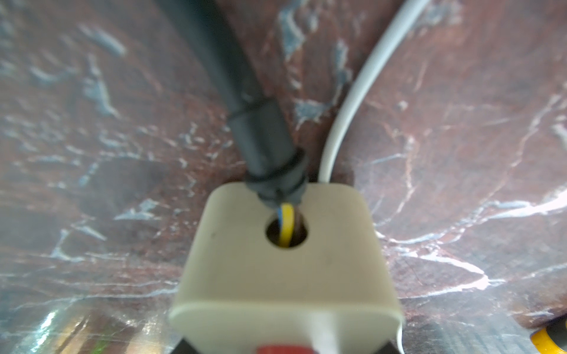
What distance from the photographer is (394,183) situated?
61mm

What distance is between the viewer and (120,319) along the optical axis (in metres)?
0.114

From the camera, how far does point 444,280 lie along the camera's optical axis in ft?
0.338

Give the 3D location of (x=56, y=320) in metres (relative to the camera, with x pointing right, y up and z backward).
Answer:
(-0.126, -0.075, -0.110)

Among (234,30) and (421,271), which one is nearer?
(234,30)

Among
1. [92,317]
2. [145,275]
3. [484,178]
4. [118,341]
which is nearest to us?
[484,178]

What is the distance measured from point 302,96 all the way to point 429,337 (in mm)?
223

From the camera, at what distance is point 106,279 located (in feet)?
0.285

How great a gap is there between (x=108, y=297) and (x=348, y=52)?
0.455 feet

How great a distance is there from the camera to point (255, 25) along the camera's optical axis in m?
0.036

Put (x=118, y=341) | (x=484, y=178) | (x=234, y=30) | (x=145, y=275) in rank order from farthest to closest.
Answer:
(x=118, y=341)
(x=145, y=275)
(x=484, y=178)
(x=234, y=30)

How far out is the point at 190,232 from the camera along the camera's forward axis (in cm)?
7.0

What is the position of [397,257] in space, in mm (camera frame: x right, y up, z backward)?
(50, -34, -88)

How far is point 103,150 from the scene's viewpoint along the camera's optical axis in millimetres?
50

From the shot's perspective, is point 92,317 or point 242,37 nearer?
point 242,37

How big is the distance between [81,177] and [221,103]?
0.147ft

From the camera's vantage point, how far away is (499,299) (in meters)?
0.122

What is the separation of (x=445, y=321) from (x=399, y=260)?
105mm

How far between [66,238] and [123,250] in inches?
0.68

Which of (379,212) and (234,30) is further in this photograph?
(379,212)

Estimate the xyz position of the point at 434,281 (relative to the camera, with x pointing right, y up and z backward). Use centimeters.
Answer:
(7.9, -5.2, -10.3)

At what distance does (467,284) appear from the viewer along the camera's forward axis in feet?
0.351

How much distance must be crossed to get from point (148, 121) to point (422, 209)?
8.5 centimetres
